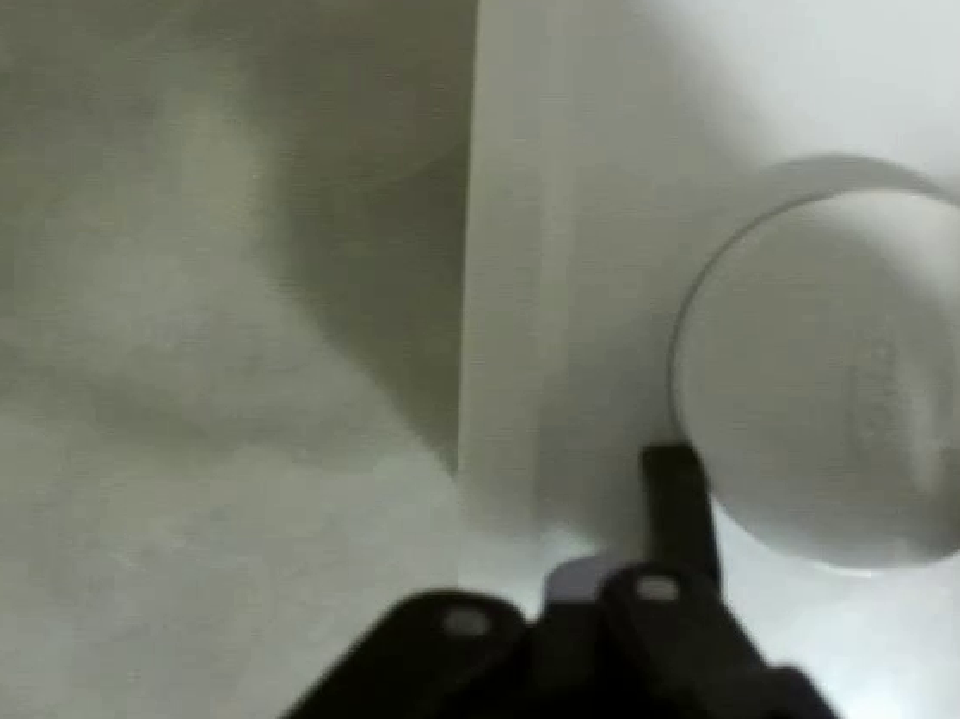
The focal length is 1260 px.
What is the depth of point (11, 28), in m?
0.309
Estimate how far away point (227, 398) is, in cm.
32.5
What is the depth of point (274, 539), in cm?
33.0
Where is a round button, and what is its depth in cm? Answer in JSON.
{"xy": [831, 348], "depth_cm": 16.2}
